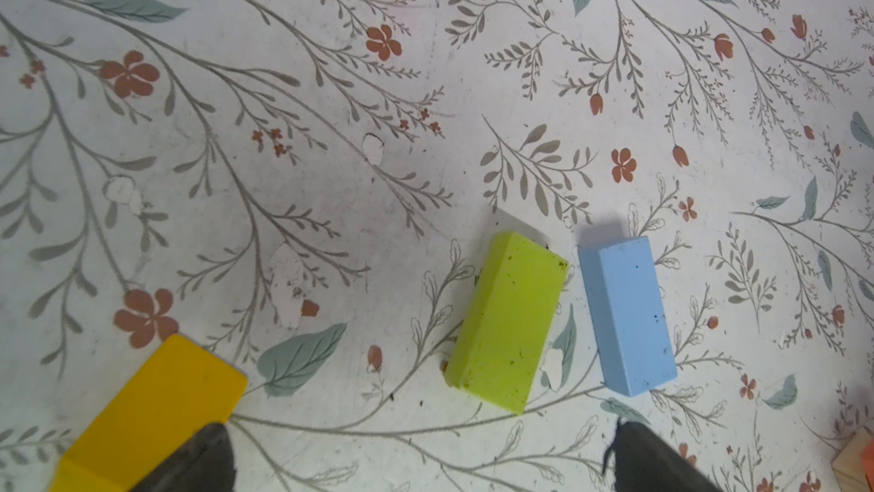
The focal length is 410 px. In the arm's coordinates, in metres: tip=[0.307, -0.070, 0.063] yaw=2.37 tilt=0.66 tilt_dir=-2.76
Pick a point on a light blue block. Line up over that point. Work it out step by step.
Light blue block: at (636, 355)
Where the gripper would land: (374, 381)
Error right in the image ≈ 0.112 m
Error up in the image ≈ 0.004 m
Image right, in the arm's axes = (cos(yaw), sin(yaw)) = (cos(2.37), sin(2.37)) = (-0.717, 0.697)
Image up, in the arm's axes = (-sin(yaw), cos(yaw)) = (-0.697, -0.717)
Move = error right × image right + error up × image up = 0.112 × (-0.717, 0.697) + 0.004 × (-0.697, -0.717) = (-0.083, 0.075) m
Goal = tip + move = (0.307, -0.070) + (-0.083, 0.075) = (0.224, 0.005) m
Length of the move = √((-0.083)² + 0.075²) = 0.112 m
Lined up before the move (within 0.02 m)? 0.112 ≥ 0.02, so no
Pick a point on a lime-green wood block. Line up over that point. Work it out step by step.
Lime-green wood block: at (500, 345)
Where the gripper would land: (374, 381)
Error right in the image ≈ 0.045 m
Error up in the image ≈ 0.012 m
Image right, in the arm's axes = (cos(yaw), sin(yaw)) = (cos(2.37), sin(2.37)) = (-0.717, 0.697)
Image up, in the arm's axes = (-sin(yaw), cos(yaw)) = (-0.697, -0.717)
Move = error right × image right + error up × image up = 0.045 × (-0.717, 0.697) + 0.012 × (-0.697, -0.717) = (-0.041, 0.023) m
Goal = tip + move = (0.307, -0.070) + (-0.041, 0.023) = (0.266, -0.047) m
Length of the move = √((-0.041)² + 0.023²) = 0.047 m
Lined up before the move (within 0.02 m)? 0.047 ≥ 0.02, so no
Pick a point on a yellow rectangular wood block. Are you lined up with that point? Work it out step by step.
Yellow rectangular wood block: at (849, 470)
Where the gripper would land: (374, 381)
Error right in the image ≈ 0.262 m
Error up in the image ≈ -0.062 m
Image right, in the arm's axes = (cos(yaw), sin(yaw)) = (cos(2.37), sin(2.37)) = (-0.717, 0.697)
Image up, in the arm's axes = (-sin(yaw), cos(yaw)) = (-0.697, -0.717)
Move = error right × image right + error up × image up = 0.262 × (-0.717, 0.697) + (-0.062) × (-0.697, -0.717) = (-0.145, 0.227) m
Goal = tip + move = (0.307, -0.070) + (-0.145, 0.227) = (0.162, 0.157) m
Length of the move = √((-0.145)² + 0.227²) = 0.269 m
Lined up (within 0.02 m)? 0.269 ≥ 0.02, so no
